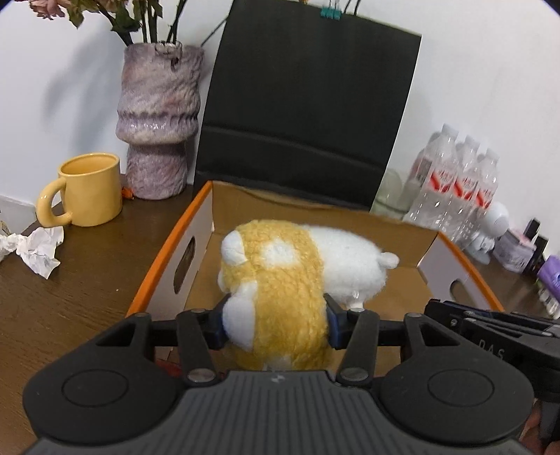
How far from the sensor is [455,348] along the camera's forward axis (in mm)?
62

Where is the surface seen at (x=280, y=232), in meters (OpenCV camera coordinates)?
(0.001, -0.001, 0.141)

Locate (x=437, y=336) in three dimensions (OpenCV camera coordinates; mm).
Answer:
(59, 37, 78)

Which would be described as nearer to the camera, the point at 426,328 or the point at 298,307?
the point at 426,328

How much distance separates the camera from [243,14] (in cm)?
24.3

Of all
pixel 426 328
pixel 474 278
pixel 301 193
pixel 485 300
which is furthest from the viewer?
pixel 301 193

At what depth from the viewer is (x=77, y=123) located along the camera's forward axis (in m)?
0.41

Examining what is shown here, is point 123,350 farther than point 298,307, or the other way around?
point 298,307

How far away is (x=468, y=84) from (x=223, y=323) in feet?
1.84

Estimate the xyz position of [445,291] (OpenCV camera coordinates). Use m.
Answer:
(0.225, 0.077, 0.295)

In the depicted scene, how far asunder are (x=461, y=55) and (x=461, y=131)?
160 millimetres

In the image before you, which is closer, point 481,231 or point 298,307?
point 298,307

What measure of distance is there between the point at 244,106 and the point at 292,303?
279mm

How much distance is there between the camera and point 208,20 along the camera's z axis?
0.32m

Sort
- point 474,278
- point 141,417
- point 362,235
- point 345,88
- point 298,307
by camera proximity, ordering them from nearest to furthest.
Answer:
point 141,417 → point 298,307 → point 474,278 → point 345,88 → point 362,235

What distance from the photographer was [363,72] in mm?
273

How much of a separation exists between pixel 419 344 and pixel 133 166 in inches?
16.42

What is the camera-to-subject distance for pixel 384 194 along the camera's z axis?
426 mm

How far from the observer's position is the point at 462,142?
0.40 meters

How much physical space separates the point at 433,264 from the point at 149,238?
0.39m

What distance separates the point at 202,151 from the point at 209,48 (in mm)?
195

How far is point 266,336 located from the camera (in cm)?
10.7

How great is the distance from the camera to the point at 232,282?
0.12 m
